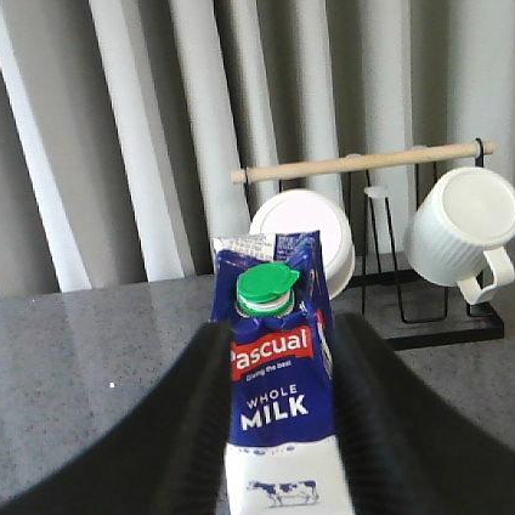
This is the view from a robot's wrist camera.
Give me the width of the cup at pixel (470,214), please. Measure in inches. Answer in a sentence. From the image, the width of the cup at pixel (470,214) is estimated at 3.0 inches.
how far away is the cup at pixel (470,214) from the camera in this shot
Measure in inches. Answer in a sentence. The depth of the cup at pixel (470,214) is 19.1 inches.
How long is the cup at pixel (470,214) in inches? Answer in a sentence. The longest visible dimension of the cup at pixel (470,214) is 4.4 inches.
